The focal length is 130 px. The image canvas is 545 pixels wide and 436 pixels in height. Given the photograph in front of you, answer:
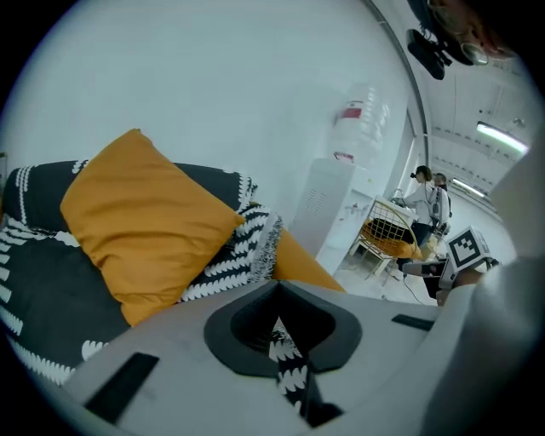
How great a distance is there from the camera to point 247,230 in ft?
1.46

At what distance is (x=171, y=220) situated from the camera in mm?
233

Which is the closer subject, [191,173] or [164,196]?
[164,196]

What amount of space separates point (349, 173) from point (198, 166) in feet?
1.97

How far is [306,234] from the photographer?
68.8 cm

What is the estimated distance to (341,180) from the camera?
0.51 meters

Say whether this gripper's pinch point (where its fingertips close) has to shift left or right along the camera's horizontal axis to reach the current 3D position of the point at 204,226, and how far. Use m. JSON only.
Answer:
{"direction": "left", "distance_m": 0.168}

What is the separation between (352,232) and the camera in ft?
2.18

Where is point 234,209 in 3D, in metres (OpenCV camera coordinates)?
(-0.152, -0.037, 0.480)

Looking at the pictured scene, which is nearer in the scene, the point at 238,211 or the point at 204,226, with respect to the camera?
the point at 204,226

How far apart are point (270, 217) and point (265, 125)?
1.305ft

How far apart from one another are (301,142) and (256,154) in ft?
0.78

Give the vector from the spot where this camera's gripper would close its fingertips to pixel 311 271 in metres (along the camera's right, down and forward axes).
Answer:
(0.072, 0.060, 0.150)

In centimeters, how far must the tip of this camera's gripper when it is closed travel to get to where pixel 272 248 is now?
21.2

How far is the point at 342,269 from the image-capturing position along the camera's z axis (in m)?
1.15

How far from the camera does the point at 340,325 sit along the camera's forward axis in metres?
0.05

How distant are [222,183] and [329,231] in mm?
500

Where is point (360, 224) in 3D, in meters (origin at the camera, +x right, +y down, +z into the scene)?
(0.492, 0.033, 0.651)

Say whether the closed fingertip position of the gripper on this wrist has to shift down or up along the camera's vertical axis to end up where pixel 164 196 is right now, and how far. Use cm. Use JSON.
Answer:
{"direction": "up", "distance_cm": 10.6}

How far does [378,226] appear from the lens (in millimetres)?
645

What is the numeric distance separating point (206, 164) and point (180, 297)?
45.6cm

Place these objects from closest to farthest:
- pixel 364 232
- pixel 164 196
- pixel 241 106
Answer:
1. pixel 164 196
2. pixel 241 106
3. pixel 364 232

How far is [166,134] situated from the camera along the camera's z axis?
13.05 inches

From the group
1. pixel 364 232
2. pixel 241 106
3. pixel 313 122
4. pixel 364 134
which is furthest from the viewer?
pixel 364 232

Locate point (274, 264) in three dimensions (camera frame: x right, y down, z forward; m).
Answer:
(0.001, 0.109, 0.296)

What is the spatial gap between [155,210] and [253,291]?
0.939ft

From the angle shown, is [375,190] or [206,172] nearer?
[206,172]
